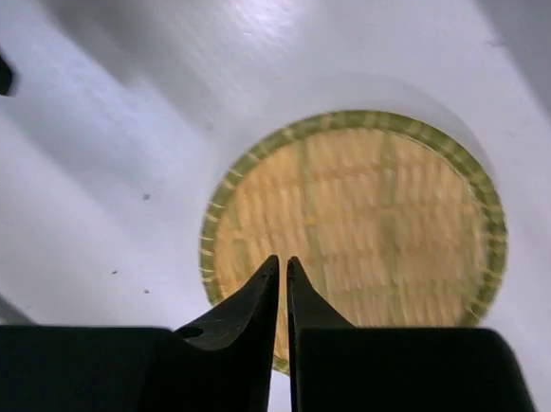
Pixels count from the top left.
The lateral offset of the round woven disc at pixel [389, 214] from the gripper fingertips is 60mm to the right.
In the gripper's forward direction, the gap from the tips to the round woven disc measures 63mm.
